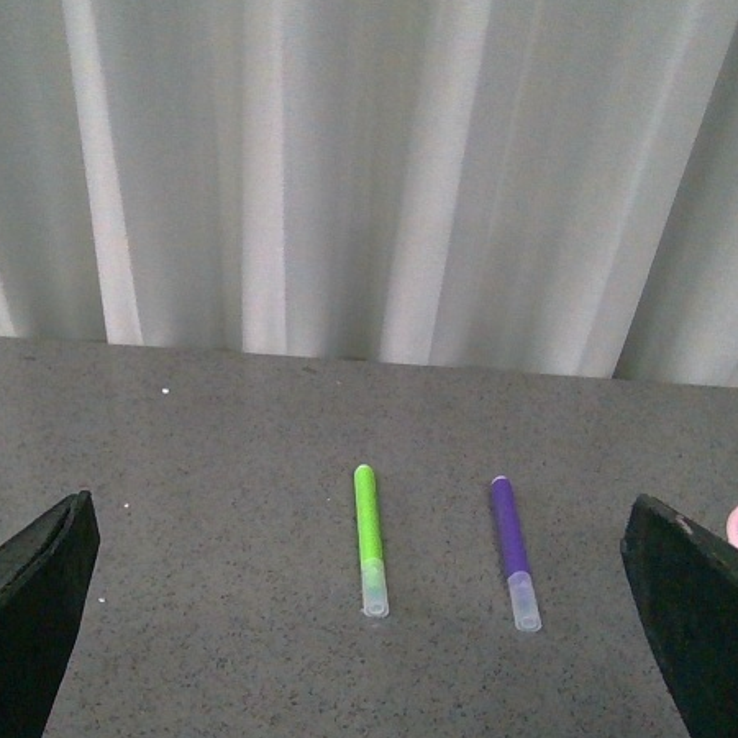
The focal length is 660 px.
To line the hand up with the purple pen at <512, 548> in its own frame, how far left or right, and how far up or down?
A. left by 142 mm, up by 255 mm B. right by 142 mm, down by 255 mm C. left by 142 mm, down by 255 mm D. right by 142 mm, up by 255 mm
B.

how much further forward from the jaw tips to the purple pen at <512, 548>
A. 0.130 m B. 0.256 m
B.

